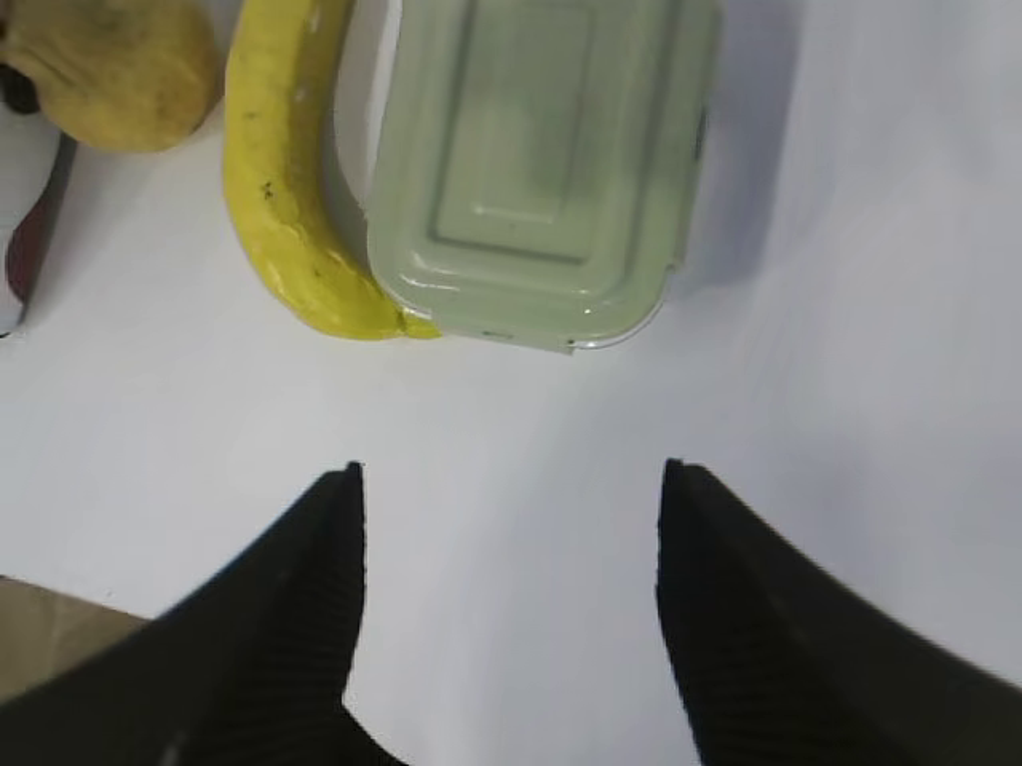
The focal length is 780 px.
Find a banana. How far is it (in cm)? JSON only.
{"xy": [296, 209], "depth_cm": 29.3}
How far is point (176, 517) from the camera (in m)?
0.335
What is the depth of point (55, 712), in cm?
6.2
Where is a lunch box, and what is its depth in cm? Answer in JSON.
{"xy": [543, 160], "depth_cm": 24.9}
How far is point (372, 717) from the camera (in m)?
0.313
